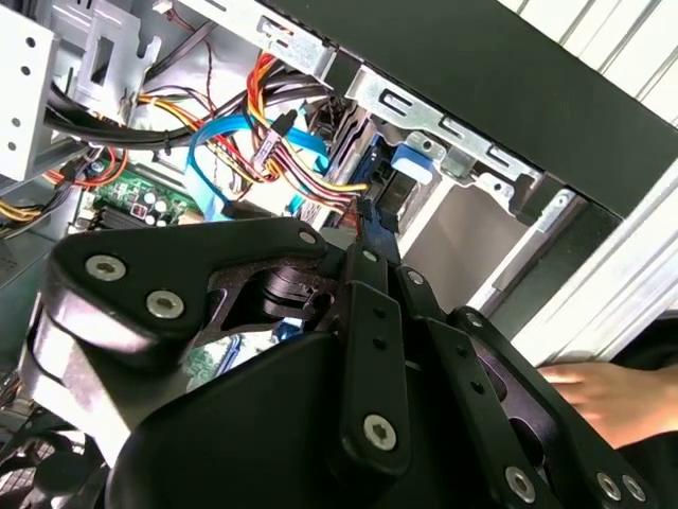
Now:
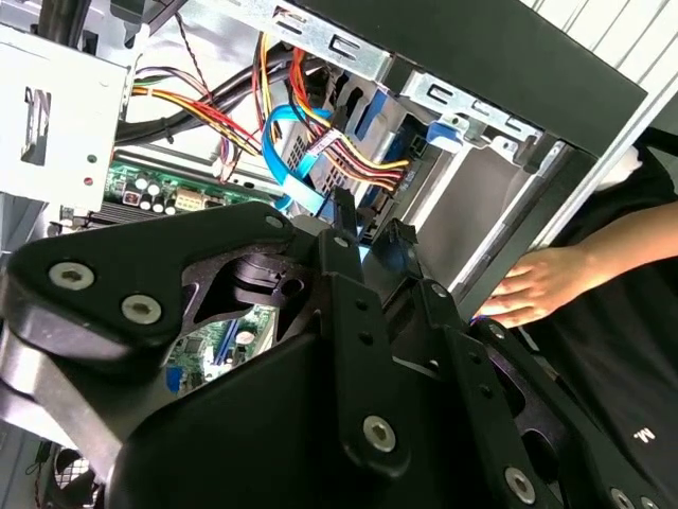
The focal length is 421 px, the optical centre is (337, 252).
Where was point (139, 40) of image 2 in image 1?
[150, 51]
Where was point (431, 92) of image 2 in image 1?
[385, 99]
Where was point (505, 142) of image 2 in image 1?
[497, 183]
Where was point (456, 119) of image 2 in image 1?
[427, 142]
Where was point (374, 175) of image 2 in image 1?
[330, 198]
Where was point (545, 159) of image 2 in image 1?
[546, 210]
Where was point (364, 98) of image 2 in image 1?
[356, 127]
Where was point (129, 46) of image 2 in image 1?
[141, 55]
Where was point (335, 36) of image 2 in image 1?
[264, 17]
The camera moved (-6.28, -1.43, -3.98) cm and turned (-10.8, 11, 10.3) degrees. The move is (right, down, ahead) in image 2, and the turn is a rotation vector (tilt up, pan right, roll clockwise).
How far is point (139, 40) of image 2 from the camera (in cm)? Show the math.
In image 1: (150, 51)
Lens distortion: small
Without the rotation = (150, 51) rotated by (10.8, -11, -10.3) degrees = (-41, -37)
Parallax in x = -41 - 139 = -180 px
Pixels from centre = -41 - 337 = -378 px
Depth = (focal length * move right - pixels from centre * move ahead) / parallax = (421 * (-6.28) - (-378) * (-3.98)) / (-180) = (-2643.88 - 1504.44) / (-180) = -4148.32 / (-180) = 23.0 cm
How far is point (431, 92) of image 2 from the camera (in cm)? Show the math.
In image 1: (385, 99)
Lens distortion: small
Without the rotation = (385, 99) rotated by (10.8, -11, -10.3) degrees = (266, 2)
Parallax in x = 266 - 431 = -165 px
Pixels from centre = 266 - 337 = -71 px
Depth = (focal length * move right - pixels from centre * move ahead) / parallax = (421 * (-6.28) - (-71) * (-3.98)) / (-165) = (-2643.88 - 282.58) / (-165) = -2926.46 / (-165) = 17.7 cm
